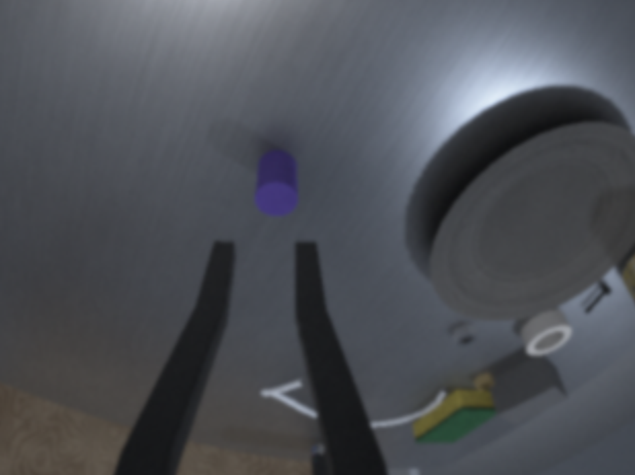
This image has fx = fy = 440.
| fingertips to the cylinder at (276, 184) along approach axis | 7 centimeters |
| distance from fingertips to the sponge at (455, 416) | 40 centimeters |
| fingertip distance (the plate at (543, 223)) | 22 centimeters |
